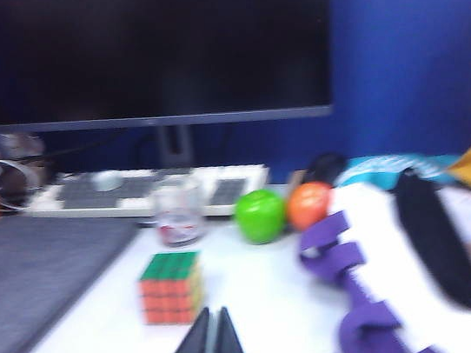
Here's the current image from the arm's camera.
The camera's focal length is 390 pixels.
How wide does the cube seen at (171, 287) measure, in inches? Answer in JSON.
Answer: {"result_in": 2.7}
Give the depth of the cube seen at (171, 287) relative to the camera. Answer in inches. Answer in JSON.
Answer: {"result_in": 17.0}
